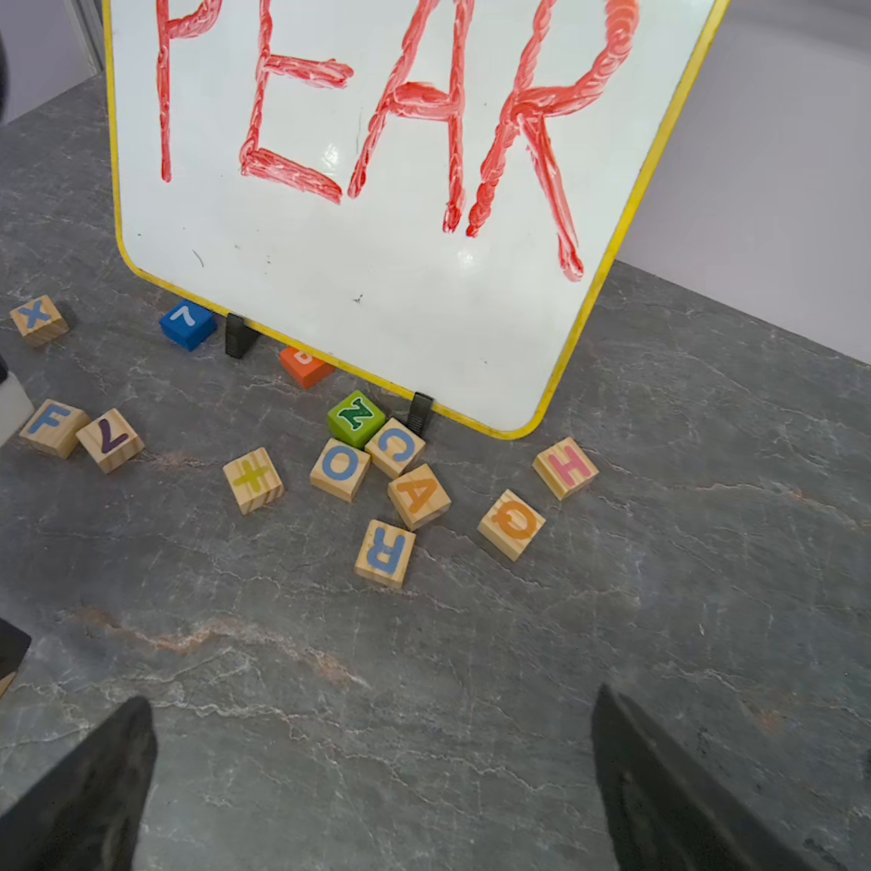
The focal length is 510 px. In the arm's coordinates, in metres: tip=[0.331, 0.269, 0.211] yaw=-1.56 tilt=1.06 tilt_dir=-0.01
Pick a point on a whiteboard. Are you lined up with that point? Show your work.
Whiteboard: at (441, 296)
Going straight down, the gripper lands at: (361, 782)
Gap right in the picture ≈ 0.045 m
Gap up in the picture ≈ 0.238 m
Picture right, in the arm's axes = (cos(yaw), sin(yaw)) = (cos(-1.56), sin(-1.56)) = (0.011, -1.000)
Picture up, in the arm's axes = (-sin(yaw), cos(yaw)) = (1.000, 0.011)
Move = gap right * picture right + gap up * picture up = 0.045 * (0.011, -1.000) + 0.238 * (1.000, 0.011) = (0.238, -0.042) m
Target = tip + move = (0.331, 0.269) + (0.238, -0.042) = (0.569, 0.227) m
Distance to move = sqrt(0.238^2 + (-0.042)^2) = 0.242 m
Lined up (within 0.02 m)? 0.242 >= 0.02, so no
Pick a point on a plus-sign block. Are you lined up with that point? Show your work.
Plus-sign block: at (250, 472)
Going straight down, the gripper lands at: (361, 782)
Gap right in the picture ≈ -0.074 m
Gap up in the picture ≈ 0.158 m
Picture right, in the arm's axes = (cos(yaw), sin(yaw)) = (cos(-1.56), sin(-1.56)) = (0.011, -1.000)
Picture up, in the arm's axes = (-sin(yaw), cos(yaw)) = (1.000, 0.011)
Move = gap right * picture right + gap up * picture up = -0.074 * (0.011, -1.000) + 0.158 * (1.000, 0.011) = (0.157, 0.076) m
Target = tip + move = (0.331, 0.269) + (0.157, 0.076) = (0.488, 0.345) m
Distance to move = sqrt(0.157^2 + 0.076^2) = 0.174 m
Lined up (within 0.02 m)? 0.174 >= 0.02, so no
